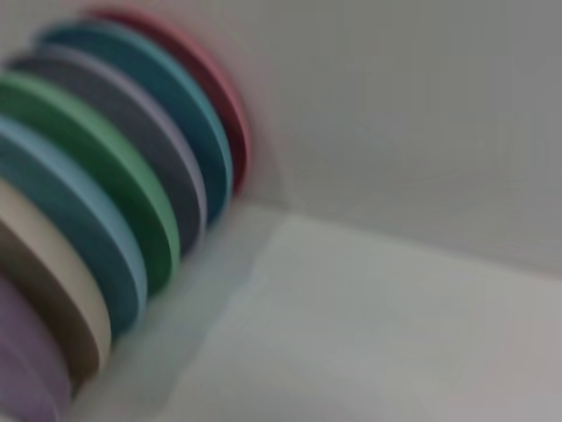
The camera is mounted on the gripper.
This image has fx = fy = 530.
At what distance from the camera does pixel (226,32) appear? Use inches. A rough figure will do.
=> roughly 14 inches
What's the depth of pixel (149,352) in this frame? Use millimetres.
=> roughly 371 millimetres
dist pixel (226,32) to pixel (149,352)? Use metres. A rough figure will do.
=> roughly 0.22 metres
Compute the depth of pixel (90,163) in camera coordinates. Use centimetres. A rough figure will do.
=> roughly 29 centimetres
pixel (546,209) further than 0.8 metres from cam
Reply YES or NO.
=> NO
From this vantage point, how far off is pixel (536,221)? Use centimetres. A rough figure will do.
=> roughly 37 centimetres
